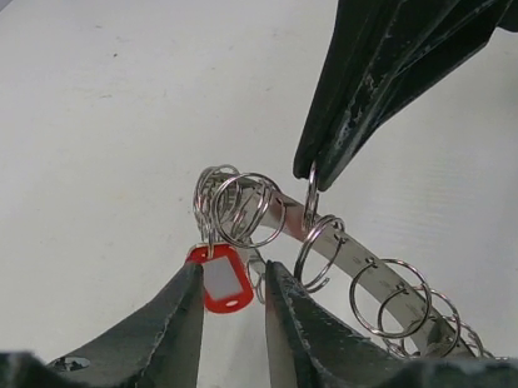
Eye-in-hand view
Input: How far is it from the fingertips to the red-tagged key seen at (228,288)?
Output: 15 mm.
